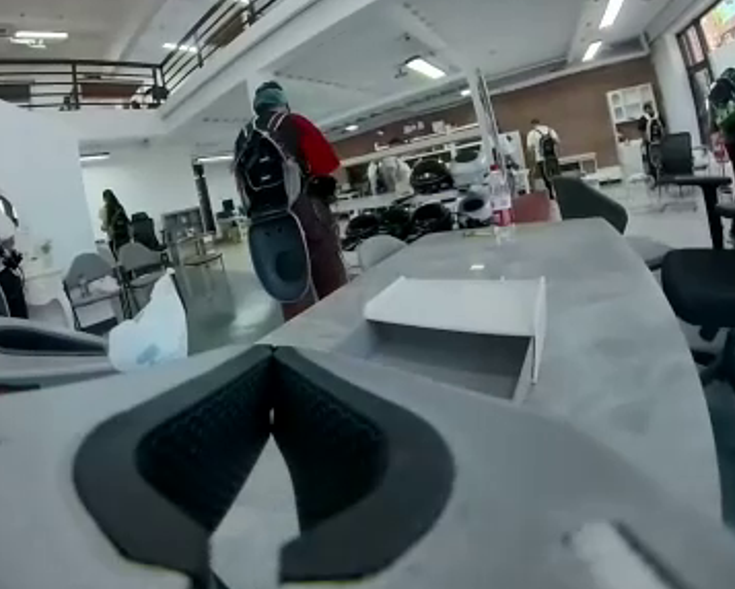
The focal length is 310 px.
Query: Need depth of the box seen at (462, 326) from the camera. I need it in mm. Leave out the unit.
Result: 421
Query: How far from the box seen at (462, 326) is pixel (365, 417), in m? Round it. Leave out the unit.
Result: 0.36
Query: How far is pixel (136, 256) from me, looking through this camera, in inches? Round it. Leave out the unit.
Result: 101
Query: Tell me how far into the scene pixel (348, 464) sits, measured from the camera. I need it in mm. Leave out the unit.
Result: 84
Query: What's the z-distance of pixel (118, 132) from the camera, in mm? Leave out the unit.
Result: 3186
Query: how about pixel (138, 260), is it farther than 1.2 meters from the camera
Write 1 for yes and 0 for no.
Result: 1
